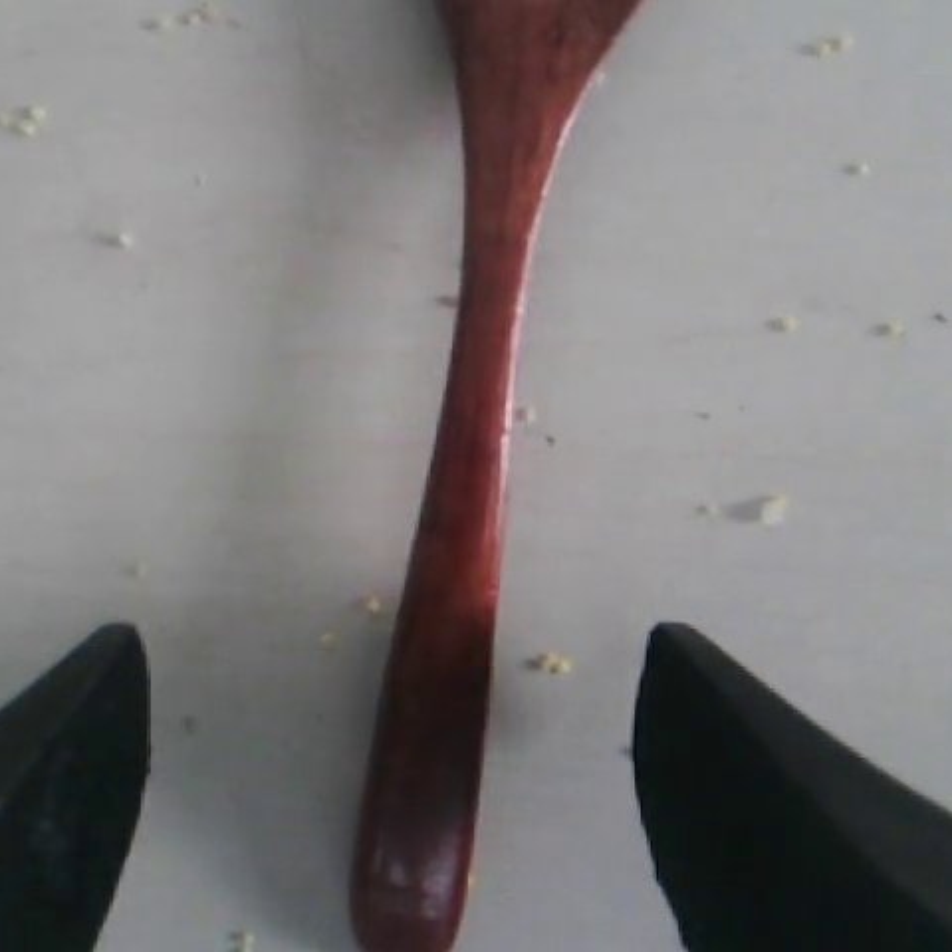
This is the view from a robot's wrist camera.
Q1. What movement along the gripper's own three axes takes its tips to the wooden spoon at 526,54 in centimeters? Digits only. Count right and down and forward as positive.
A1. (1.6, -7.3, 2.8)

